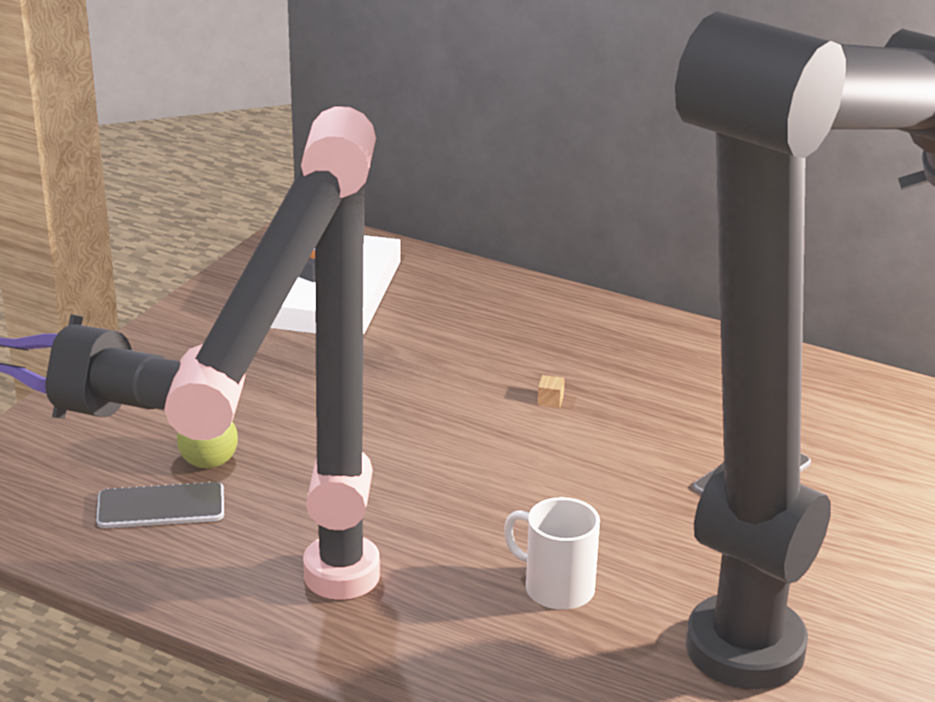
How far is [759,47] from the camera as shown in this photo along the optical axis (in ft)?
4.726

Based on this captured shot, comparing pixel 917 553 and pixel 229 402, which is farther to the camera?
pixel 917 553

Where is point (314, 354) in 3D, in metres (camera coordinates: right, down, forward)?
(-0.215, 0.004, 2.454)

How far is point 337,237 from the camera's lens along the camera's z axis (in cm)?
176.9

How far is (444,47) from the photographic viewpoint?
2.597 meters

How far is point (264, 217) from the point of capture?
4.849 m

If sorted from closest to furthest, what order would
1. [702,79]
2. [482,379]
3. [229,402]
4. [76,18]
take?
[702,79] < [229,402] < [482,379] < [76,18]

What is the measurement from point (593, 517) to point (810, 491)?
284 mm

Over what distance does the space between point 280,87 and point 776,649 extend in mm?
3888

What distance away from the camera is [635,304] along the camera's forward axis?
101.94 inches

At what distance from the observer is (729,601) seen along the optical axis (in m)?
1.866

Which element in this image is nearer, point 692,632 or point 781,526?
point 781,526

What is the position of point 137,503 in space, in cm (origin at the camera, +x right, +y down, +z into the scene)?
(-40.4, 18.6, 213.4)

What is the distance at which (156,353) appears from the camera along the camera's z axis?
2448 mm

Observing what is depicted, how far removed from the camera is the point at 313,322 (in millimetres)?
2492

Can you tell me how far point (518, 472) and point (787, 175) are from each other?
0.804 metres

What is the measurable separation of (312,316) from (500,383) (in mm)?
297
